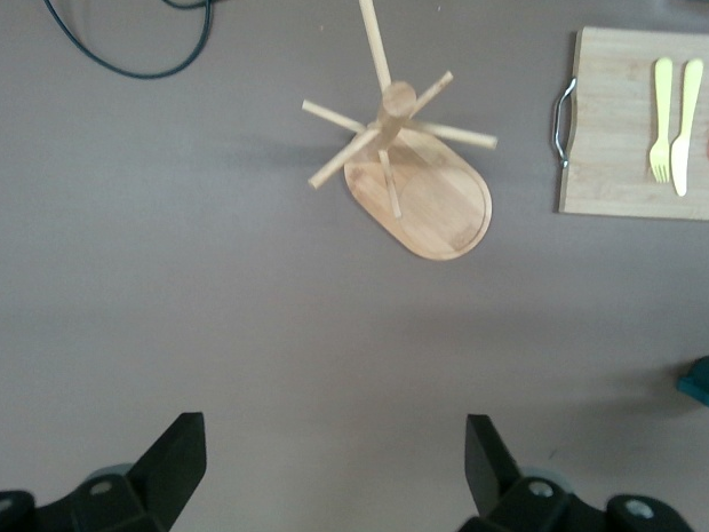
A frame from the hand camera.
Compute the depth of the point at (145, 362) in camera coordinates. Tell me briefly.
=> Somewhere near 63.1 cm.
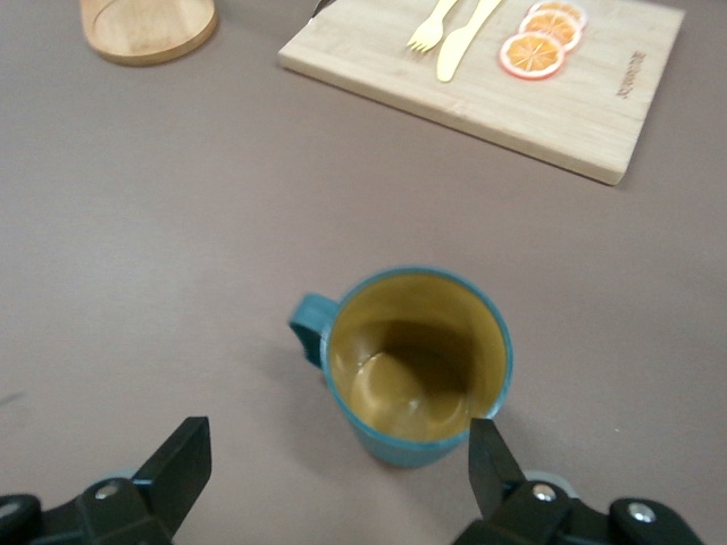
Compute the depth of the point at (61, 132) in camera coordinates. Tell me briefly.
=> Somewhere near 40.4 cm.
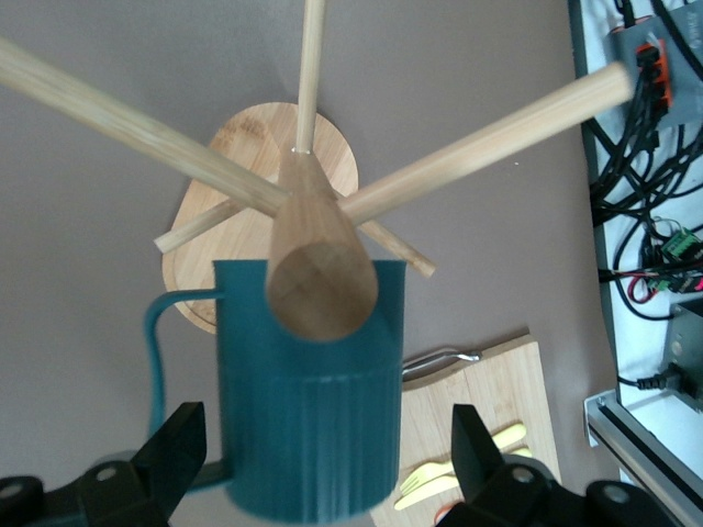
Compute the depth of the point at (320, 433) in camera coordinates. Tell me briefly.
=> Somewhere near 12.3 cm.
